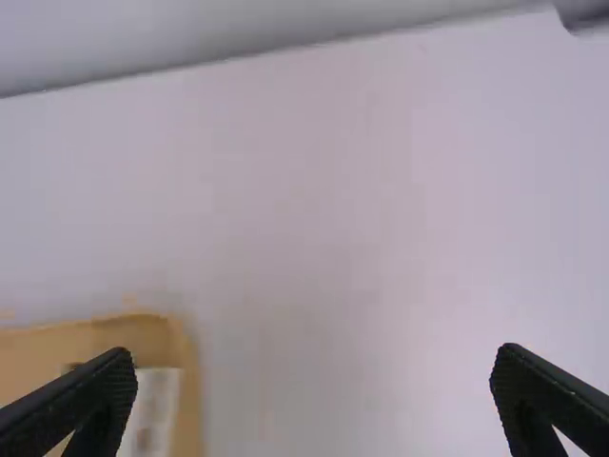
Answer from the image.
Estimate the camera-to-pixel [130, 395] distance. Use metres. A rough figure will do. 0.09 m
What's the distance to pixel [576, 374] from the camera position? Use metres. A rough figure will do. 0.23 m
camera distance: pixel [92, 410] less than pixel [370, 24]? Yes
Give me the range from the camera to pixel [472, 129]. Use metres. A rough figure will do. 0.28 m
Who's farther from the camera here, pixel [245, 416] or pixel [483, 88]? Pixel [483, 88]
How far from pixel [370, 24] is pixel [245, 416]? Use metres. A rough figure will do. 0.32 m
